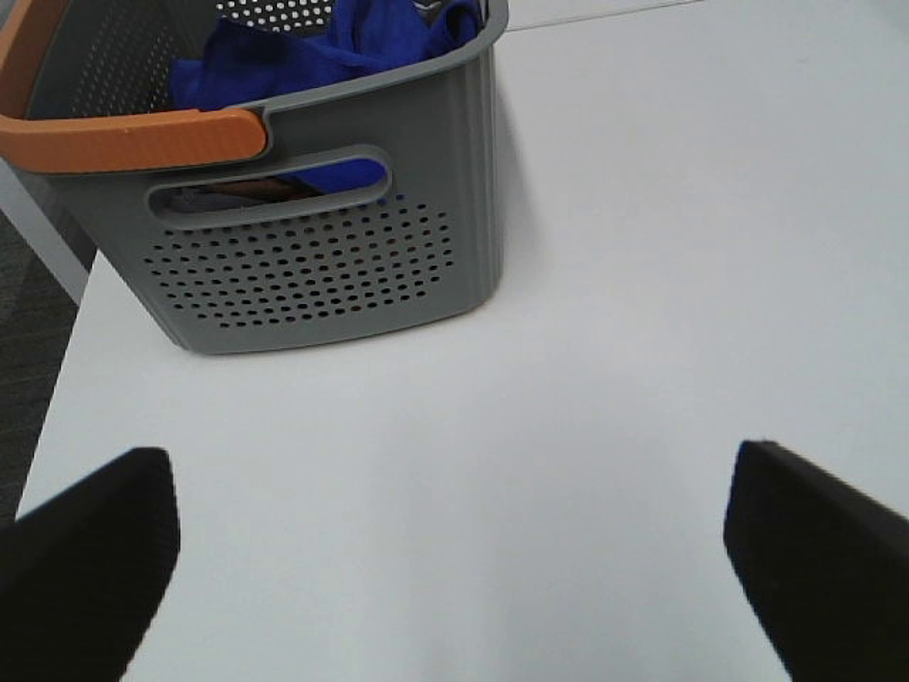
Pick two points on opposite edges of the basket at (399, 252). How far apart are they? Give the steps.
Actual size ~ 22.4 cm
Edges: (46, 176), (494, 176)
Apparent size = 494 - 46 = 448 px
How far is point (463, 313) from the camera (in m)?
0.46
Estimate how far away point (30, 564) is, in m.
0.08
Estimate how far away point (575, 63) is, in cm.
64.5
